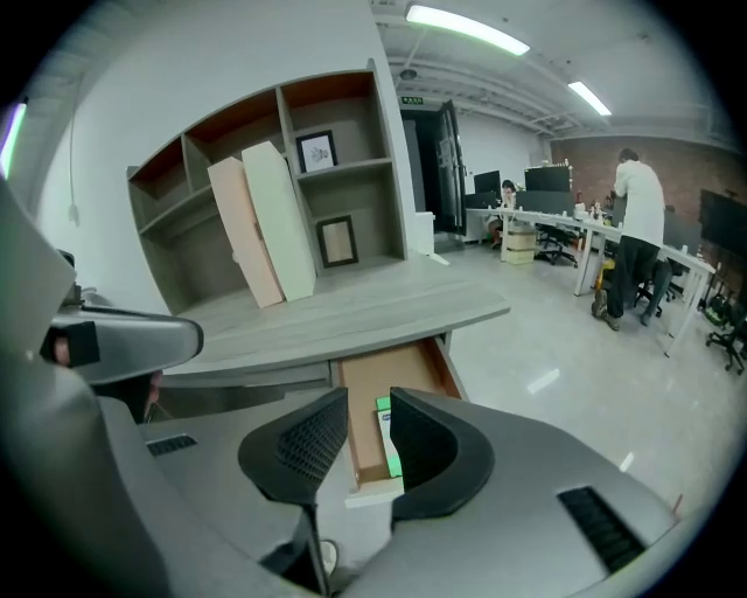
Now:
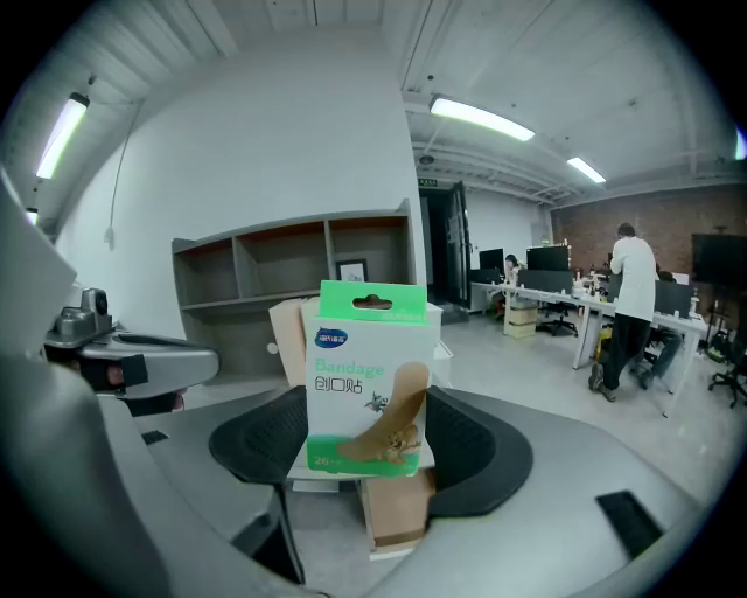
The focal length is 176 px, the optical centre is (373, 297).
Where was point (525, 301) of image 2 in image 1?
[524, 226]
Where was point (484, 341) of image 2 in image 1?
[482, 267]
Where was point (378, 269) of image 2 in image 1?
[348, 142]
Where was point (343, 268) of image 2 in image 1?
[305, 143]
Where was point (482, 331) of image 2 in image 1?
[479, 258]
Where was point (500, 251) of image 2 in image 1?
[496, 174]
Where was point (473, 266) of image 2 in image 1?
[468, 191]
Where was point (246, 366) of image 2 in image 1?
[216, 286]
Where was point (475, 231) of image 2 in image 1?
[469, 157]
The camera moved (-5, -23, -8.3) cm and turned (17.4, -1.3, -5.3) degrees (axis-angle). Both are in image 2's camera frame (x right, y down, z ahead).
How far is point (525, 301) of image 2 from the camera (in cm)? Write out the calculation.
In image 1: (524, 226)
Lens distortion: too large to triangulate
Estimated depth: about 210.5 cm
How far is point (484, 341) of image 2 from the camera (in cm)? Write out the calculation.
In image 1: (482, 267)
Lens distortion: too large to triangulate
Estimated depth: about 222.4 cm
